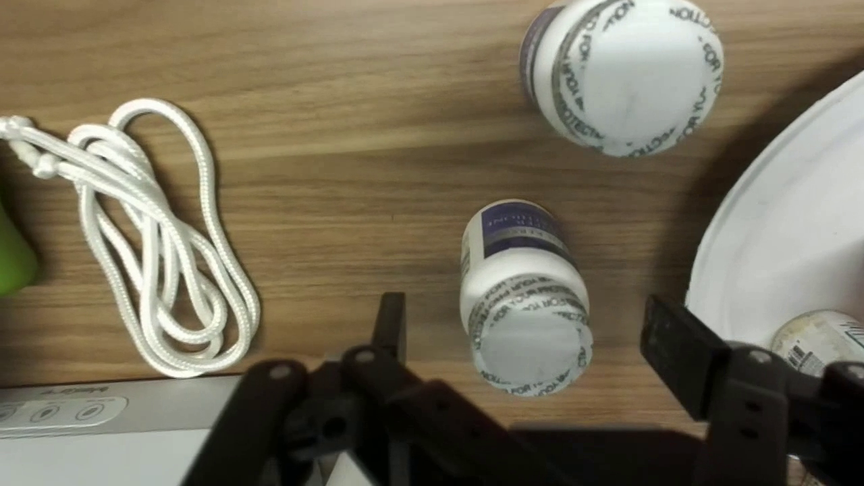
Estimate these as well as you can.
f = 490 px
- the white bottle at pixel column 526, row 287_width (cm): 4.3
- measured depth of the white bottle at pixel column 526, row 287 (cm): 15.5
